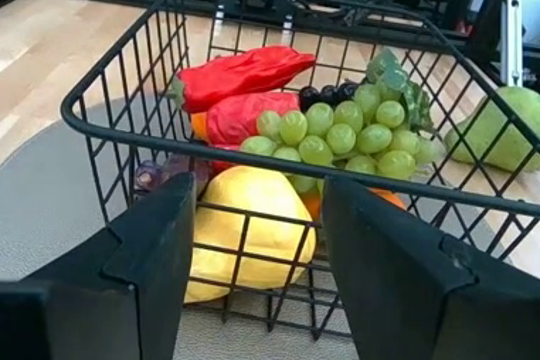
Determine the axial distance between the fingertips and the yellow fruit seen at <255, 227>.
11.4 centimeters.

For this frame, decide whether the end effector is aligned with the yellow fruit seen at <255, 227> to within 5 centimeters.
No.

